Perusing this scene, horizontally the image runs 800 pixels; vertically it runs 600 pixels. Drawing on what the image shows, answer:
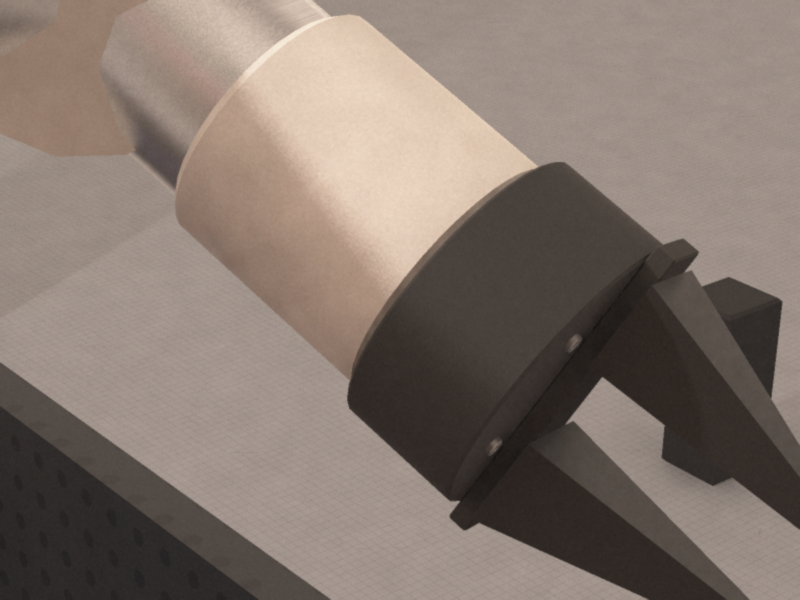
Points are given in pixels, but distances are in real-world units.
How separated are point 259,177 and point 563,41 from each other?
11.308 feet

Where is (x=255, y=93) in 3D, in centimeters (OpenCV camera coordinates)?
(-3.6, -5.1, 48.2)

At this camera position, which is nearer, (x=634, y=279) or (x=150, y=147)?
(x=634, y=279)

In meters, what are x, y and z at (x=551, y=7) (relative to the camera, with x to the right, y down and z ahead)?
(0.319, -0.616, 4.097)

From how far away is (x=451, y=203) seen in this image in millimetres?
470

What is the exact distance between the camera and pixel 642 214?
3.035 metres

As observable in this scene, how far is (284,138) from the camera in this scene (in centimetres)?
47.8

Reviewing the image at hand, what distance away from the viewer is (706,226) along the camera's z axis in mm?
2996

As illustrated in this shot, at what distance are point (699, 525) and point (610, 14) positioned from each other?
2.063 meters

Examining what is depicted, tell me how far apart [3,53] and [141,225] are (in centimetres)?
246.4

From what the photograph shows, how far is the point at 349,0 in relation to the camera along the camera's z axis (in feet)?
13.481

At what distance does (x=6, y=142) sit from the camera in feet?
10.711

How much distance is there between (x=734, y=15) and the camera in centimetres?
407.4

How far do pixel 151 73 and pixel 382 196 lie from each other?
7.2cm

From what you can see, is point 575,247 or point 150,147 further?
point 150,147

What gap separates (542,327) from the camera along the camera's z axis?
45.3cm

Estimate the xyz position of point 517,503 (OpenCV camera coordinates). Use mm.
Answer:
(29, 51, 486)

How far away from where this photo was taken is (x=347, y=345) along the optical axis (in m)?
0.482

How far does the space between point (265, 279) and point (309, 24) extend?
6.6 cm

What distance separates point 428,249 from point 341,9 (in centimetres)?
363.0
